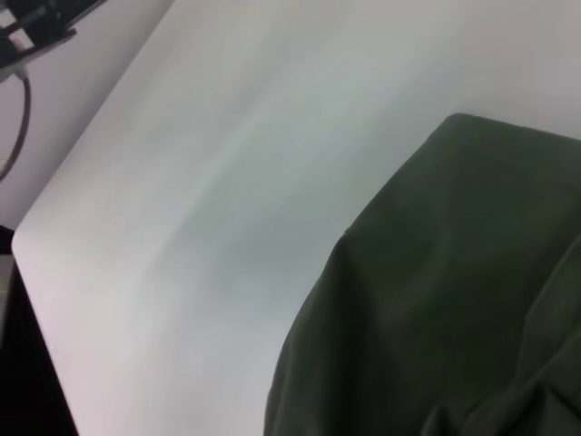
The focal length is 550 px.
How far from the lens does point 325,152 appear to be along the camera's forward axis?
41.0 centimetres

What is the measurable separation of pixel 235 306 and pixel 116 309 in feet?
0.496

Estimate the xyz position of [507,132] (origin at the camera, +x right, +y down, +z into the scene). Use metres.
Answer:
(0.112, -0.047, 0.293)

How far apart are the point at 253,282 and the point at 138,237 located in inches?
6.82

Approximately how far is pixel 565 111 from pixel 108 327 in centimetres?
39.4

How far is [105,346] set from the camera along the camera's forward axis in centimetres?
47.9

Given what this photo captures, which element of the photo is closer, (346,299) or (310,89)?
(346,299)

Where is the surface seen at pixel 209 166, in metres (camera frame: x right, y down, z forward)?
(-0.078, -0.049, 0.496)

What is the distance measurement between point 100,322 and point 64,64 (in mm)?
373

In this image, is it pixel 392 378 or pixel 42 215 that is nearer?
pixel 392 378

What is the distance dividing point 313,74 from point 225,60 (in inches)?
5.55

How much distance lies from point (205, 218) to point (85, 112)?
36.8 cm

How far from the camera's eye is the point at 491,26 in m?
0.369

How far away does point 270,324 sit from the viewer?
367 millimetres

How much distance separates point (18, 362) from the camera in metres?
0.654

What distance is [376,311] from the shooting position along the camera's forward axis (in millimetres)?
278

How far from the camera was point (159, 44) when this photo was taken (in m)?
0.686

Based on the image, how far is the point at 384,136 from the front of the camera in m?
0.381

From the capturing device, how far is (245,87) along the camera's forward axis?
0.518 metres

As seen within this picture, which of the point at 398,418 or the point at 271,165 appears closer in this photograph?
the point at 398,418

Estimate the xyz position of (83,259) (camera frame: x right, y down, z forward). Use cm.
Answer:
(-21.8, 3.9, 57.0)

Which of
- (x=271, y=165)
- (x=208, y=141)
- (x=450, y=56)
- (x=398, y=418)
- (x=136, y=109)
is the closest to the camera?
(x=398, y=418)

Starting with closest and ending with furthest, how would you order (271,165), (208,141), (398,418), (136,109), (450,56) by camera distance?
(398,418) < (450,56) < (271,165) < (208,141) < (136,109)
